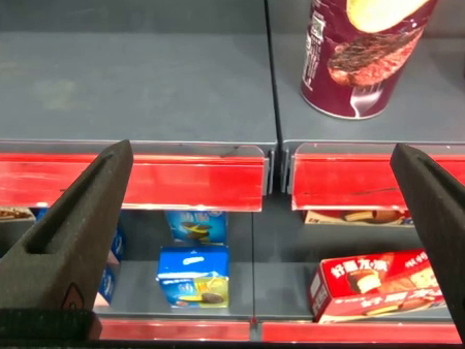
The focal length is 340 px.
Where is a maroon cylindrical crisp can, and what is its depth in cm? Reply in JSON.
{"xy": [371, 11], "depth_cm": 17.8}
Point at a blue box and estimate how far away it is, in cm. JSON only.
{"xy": [192, 271], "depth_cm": 44.8}
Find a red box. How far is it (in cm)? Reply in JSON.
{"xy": [367, 286], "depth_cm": 45.8}
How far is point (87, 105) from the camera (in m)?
0.247
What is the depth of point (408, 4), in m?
0.172
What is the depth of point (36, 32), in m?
0.308
